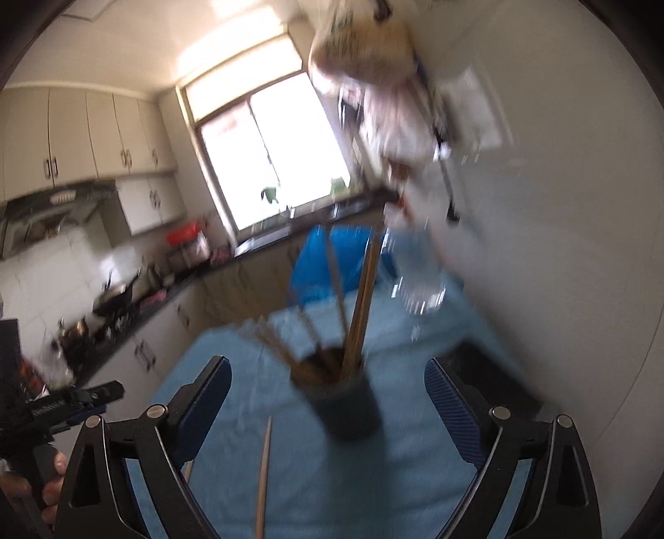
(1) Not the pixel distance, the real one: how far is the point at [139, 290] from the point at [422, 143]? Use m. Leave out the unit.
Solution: 2.03
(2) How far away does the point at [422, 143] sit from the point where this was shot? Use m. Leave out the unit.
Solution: 0.53
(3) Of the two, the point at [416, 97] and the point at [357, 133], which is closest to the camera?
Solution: point at [416, 97]
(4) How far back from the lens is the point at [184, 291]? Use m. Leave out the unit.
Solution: 1.47
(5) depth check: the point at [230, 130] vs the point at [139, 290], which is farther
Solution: point at [230, 130]
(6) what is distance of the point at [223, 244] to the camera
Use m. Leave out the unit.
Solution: 2.11
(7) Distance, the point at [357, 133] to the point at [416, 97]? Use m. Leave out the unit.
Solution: 1.22
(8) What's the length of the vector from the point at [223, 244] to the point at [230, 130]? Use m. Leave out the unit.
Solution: 1.04
